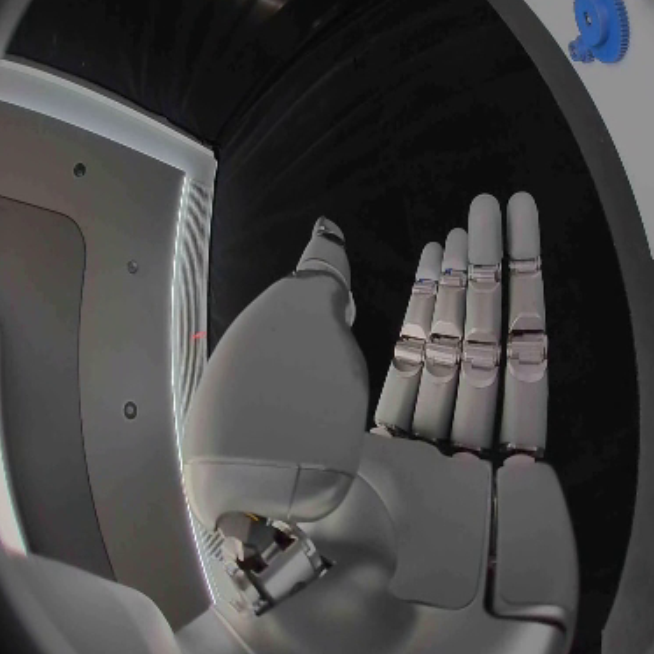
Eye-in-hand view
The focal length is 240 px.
Need the closer of the spot at pixel (228,160) and the spot at pixel (305,228) to the camera.
Answer: The spot at pixel (305,228).
Where along the depth axis is the spot at pixel (574,286), counting from the camera, in centimetres?
Answer: Roughly 30.4 cm.
I'd like the distance from the camera to the spot at pixel (442,130). In centimetres, please.
Answer: Roughly 49.8 cm.
